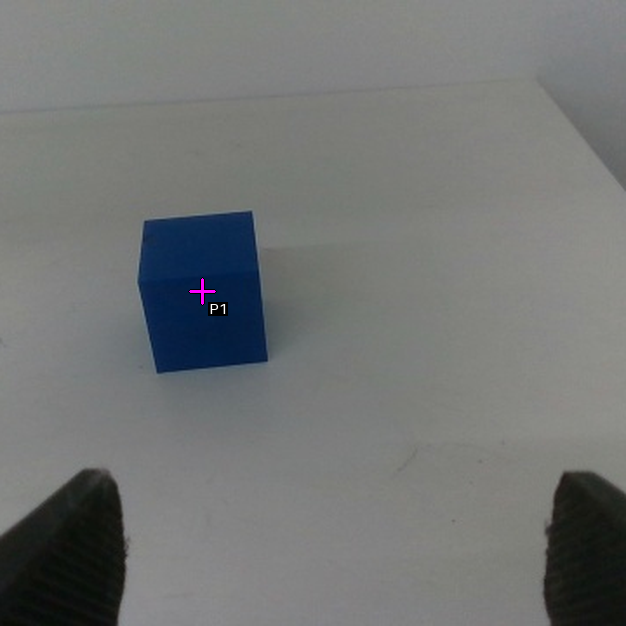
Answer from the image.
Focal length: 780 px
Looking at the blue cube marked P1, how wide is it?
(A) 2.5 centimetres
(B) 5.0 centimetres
B
